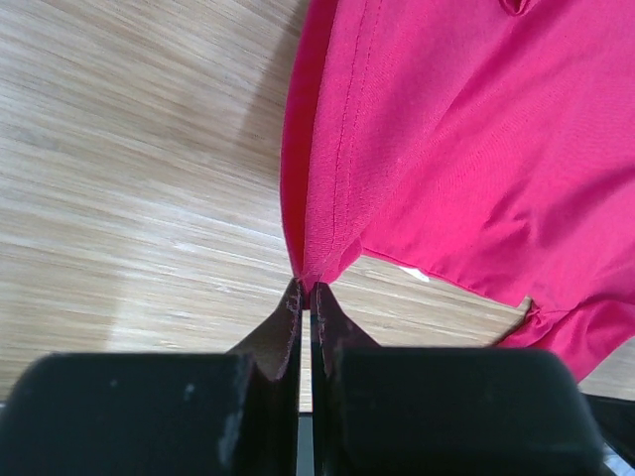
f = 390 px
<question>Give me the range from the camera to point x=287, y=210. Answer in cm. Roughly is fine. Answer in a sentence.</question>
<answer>The distance from the camera to point x=287, y=210 is 18 centimeters.</answer>
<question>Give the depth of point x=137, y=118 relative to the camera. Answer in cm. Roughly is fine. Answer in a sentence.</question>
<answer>Measured from the camera, point x=137, y=118 is 18 centimeters away.</answer>
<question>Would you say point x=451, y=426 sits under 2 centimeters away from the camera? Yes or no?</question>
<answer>No</answer>
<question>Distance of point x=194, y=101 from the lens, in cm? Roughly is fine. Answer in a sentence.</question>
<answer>Measured from the camera, point x=194, y=101 is 18 centimeters away.</answer>
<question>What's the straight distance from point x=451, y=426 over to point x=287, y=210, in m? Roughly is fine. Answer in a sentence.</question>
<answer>The distance from point x=451, y=426 to point x=287, y=210 is 0.15 meters.</answer>
